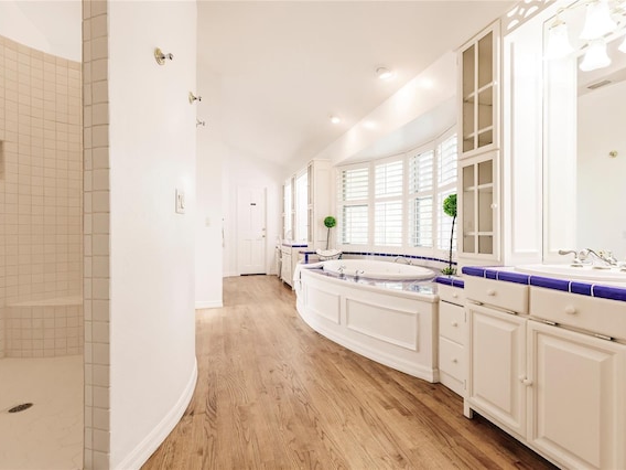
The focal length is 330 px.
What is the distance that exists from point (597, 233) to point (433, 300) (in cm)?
93

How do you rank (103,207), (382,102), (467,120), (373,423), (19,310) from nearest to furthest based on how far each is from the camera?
(103,207) → (373,423) → (467,120) → (19,310) → (382,102)

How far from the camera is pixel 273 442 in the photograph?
1556 millimetres

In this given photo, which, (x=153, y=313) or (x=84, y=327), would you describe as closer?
(x=84, y=327)

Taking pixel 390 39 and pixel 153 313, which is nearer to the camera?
pixel 153 313

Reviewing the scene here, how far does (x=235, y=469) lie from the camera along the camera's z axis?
4.49 ft

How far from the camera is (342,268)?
12.9 ft

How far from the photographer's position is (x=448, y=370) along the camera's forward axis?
6.85ft

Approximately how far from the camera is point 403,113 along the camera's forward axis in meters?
3.11

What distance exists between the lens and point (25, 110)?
2574 mm

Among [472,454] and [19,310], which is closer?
[472,454]

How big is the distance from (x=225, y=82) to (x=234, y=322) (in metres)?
2.97

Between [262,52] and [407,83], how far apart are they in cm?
144

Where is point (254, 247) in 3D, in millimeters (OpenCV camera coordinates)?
(-1353, 289, 7510)

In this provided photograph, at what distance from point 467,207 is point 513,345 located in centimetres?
89

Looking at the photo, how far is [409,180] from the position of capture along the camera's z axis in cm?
401

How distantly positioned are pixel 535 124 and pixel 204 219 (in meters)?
3.57

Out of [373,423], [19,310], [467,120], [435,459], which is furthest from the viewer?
[19,310]

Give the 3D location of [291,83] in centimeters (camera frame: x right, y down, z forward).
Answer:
(-25, -173, 376)

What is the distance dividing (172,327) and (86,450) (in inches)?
23.9

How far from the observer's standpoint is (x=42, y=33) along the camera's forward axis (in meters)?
2.88

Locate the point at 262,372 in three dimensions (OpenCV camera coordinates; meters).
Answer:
(-0.36, 0.99, 2.36)

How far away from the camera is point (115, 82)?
1.23m
